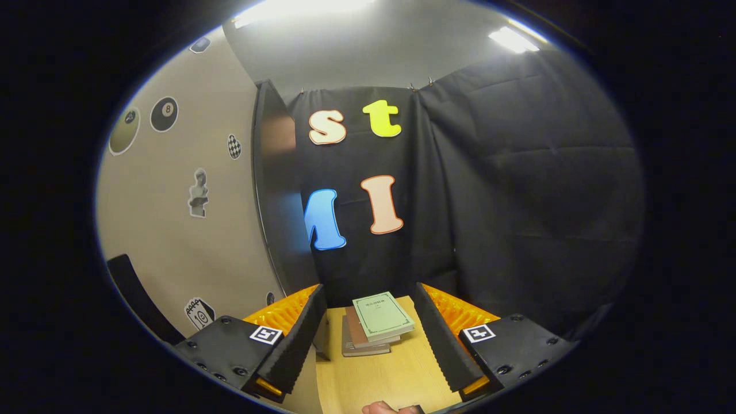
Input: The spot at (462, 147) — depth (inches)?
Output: 27.9 inches, roughly.
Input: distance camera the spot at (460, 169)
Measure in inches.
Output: Around 28.7 inches.
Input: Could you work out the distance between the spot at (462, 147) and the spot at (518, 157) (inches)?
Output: Around 10.8 inches, point to point.
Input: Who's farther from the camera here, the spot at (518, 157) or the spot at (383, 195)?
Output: That's the spot at (383, 195).
